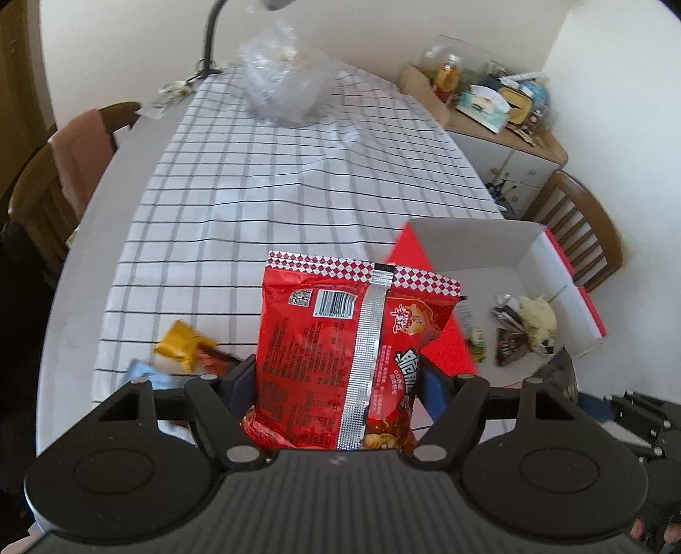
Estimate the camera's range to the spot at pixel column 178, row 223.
It's 428 mm away.
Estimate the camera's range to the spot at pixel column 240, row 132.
It's 596 mm away.
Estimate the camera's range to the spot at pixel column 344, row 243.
It's 467 mm away.
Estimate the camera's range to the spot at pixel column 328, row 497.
It's 48 mm away.
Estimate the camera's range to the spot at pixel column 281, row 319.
It's 138 mm away.
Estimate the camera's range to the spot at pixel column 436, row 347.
It's 325 mm away.
